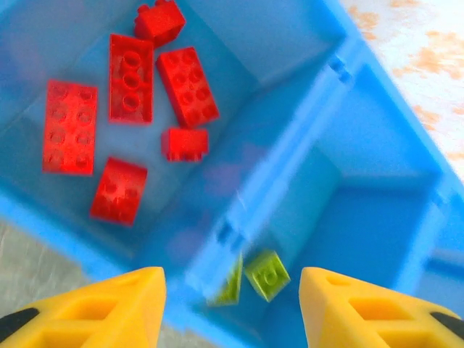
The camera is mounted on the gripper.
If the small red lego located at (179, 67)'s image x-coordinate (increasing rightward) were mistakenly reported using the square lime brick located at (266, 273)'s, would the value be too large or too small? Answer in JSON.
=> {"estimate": "too large"}
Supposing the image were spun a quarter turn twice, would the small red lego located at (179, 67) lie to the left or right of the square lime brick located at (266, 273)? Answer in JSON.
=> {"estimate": "right"}
